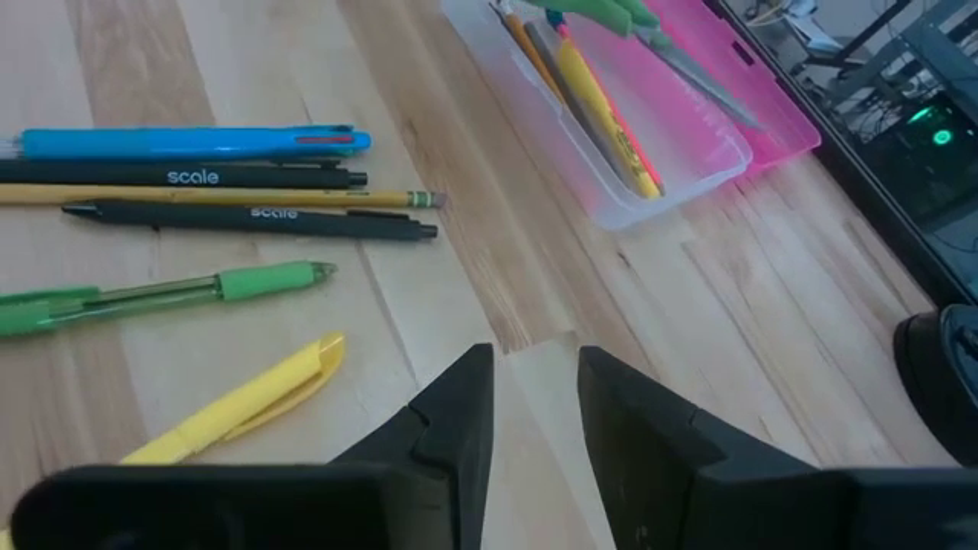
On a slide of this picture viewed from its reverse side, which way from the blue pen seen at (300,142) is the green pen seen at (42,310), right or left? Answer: right
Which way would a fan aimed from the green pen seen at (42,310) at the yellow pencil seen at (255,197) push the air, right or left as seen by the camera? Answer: right
